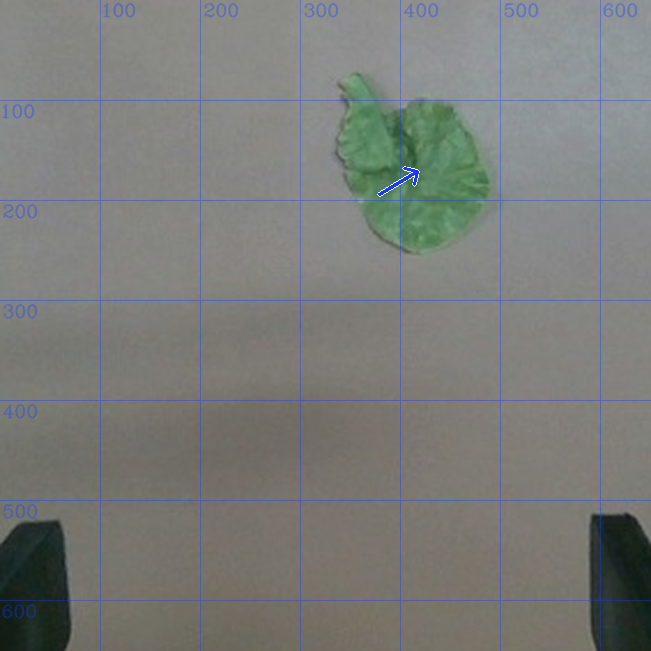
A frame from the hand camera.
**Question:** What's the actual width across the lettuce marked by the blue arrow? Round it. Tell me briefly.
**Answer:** 0.10 m

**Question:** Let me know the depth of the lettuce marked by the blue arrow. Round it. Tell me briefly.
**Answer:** Looks like 0.69 m.

